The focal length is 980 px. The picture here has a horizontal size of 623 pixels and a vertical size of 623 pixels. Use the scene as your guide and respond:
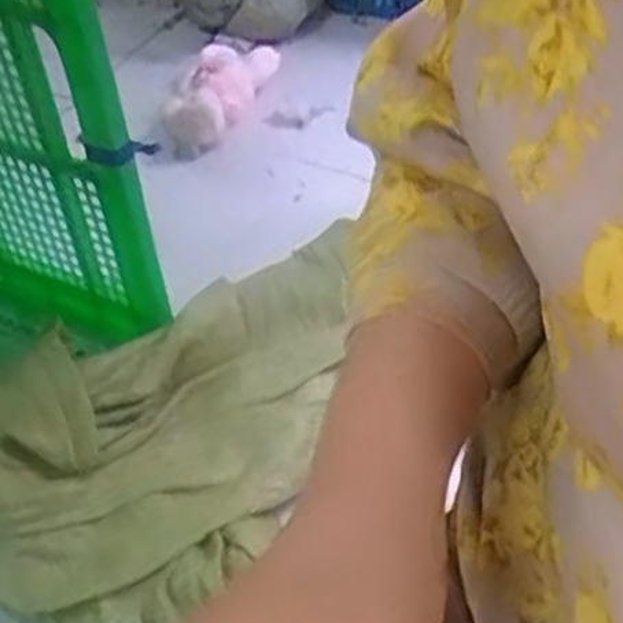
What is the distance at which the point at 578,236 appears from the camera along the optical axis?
9.11 inches

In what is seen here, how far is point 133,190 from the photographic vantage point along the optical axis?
1013 mm

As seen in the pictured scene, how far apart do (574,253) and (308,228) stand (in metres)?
1.172

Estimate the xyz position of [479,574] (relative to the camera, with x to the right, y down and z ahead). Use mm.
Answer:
(60, 93, 348)

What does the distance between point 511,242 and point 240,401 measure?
756mm

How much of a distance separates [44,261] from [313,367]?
358 millimetres

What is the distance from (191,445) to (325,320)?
22.3 cm

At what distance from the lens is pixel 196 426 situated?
1054 mm

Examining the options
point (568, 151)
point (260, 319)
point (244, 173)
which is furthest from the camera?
point (244, 173)

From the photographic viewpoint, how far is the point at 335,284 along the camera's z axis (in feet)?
3.825

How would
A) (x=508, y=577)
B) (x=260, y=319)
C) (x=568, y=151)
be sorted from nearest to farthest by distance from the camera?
(x=568, y=151), (x=508, y=577), (x=260, y=319)

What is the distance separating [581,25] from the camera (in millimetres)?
241

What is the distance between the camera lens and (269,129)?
146.6cm

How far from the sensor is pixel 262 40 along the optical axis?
5.142 ft

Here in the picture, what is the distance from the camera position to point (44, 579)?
93.1 centimetres

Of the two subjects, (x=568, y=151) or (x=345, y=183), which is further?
(x=345, y=183)

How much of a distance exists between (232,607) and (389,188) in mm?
174

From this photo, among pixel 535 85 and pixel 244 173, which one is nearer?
pixel 535 85

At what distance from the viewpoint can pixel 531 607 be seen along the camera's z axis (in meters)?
0.336

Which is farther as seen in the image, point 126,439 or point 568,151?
point 126,439

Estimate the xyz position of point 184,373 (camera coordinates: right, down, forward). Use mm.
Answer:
(-140, 69, 1096)

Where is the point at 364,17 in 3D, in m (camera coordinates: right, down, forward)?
(0.091, -0.508, 1.669)

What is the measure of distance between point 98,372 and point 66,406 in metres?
0.053
